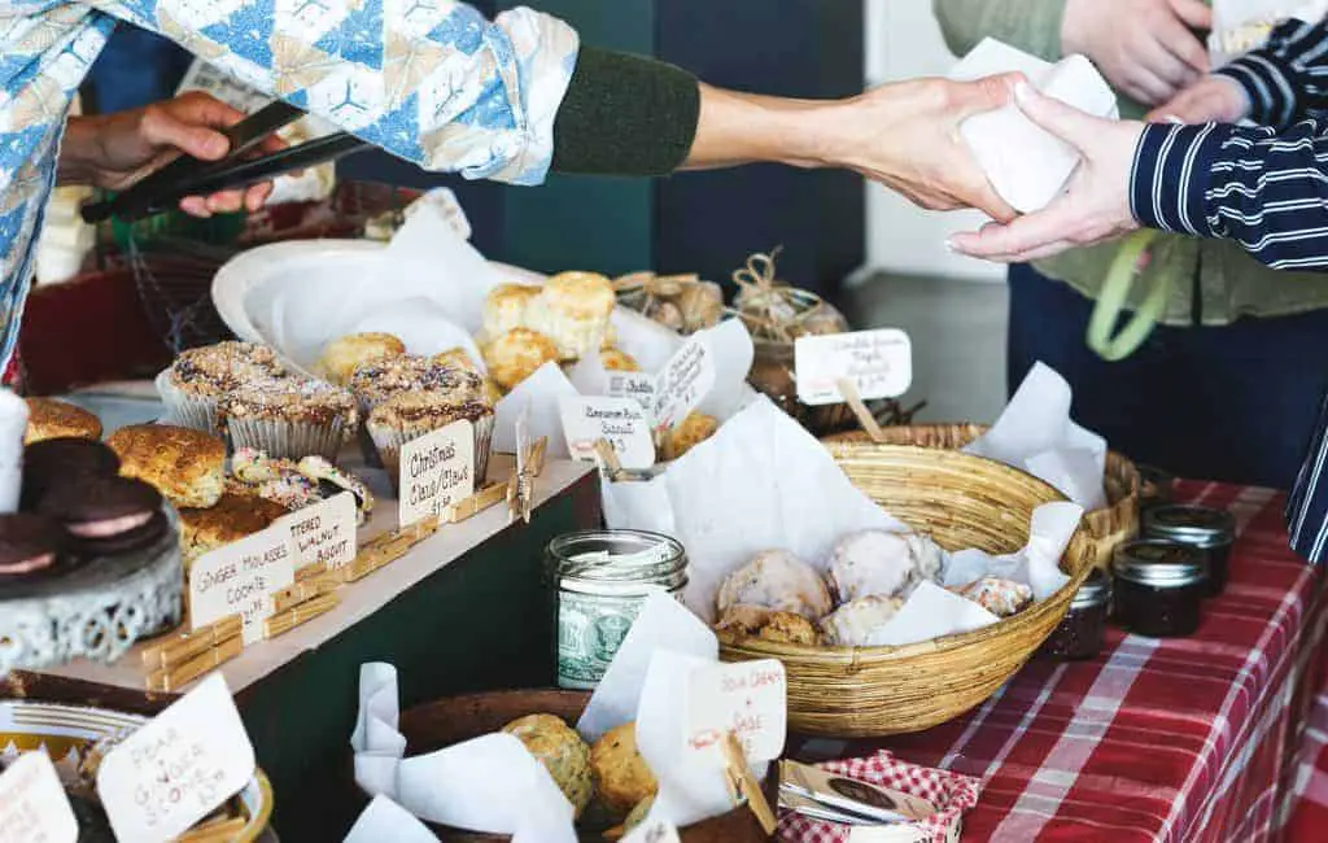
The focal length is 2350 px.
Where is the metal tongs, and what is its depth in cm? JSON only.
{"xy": [227, 167], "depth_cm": 177.3}
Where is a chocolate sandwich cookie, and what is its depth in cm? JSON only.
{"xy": [106, 514], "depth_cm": 109.3}
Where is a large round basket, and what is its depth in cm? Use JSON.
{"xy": [944, 660], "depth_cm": 143.4}
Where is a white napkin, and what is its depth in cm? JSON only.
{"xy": [1018, 135], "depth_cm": 178.2}
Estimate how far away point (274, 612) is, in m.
1.278
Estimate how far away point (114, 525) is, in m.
1.093
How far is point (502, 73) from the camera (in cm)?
150.8
